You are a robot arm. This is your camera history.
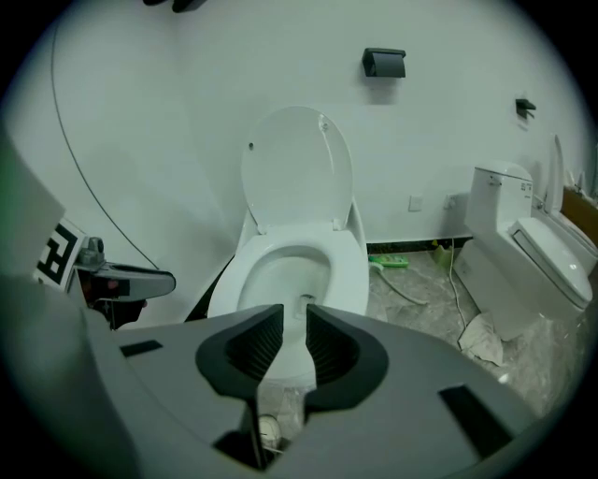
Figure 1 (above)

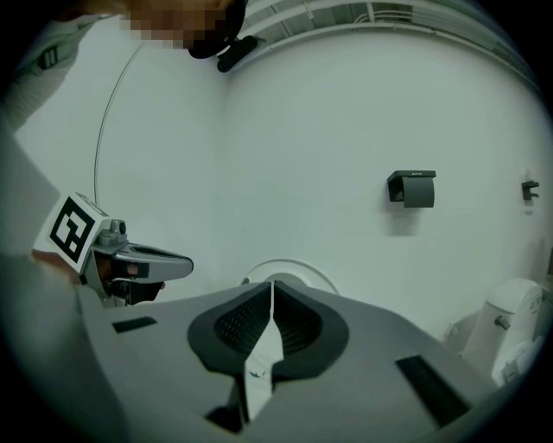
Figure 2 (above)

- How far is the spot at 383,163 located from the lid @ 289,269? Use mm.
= 580
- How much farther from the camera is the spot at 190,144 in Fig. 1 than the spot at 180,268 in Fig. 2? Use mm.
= 554
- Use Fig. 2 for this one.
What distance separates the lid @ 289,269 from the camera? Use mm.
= 341
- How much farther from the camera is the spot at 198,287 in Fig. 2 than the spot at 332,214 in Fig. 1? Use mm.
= 308
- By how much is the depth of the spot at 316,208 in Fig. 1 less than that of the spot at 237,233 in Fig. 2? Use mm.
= 363
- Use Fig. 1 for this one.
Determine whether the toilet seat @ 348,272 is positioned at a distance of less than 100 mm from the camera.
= No
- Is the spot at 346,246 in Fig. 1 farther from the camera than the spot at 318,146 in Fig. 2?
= No
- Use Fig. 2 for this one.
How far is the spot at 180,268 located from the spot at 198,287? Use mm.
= 845
